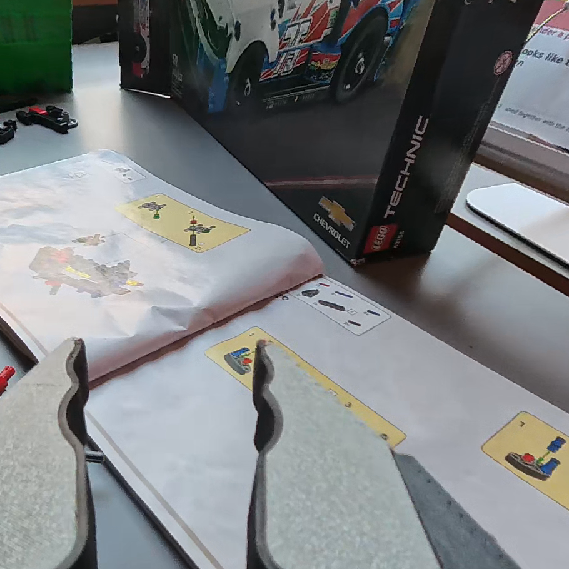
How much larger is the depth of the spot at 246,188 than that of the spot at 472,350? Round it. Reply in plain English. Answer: Measured from the camera, the spot at 246,188 sits behind the spot at 472,350 by 14 cm.
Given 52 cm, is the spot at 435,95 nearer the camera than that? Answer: yep
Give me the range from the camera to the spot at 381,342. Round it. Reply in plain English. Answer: The spot at 381,342 lies at roughly 29 cm from the camera.
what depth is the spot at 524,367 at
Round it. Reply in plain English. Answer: The distance from the camera to the spot at 524,367 is 30 cm.
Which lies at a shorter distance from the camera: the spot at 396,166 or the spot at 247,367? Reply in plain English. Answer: Between the spot at 396,166 and the spot at 247,367, the lens is nearest to the spot at 247,367.
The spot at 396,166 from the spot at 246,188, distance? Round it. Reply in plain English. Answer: From the spot at 396,166 to the spot at 246,188 it is 15 cm.
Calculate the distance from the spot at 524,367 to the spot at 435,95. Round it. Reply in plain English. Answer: The real-world distance between the spot at 524,367 and the spot at 435,95 is approximately 15 cm.
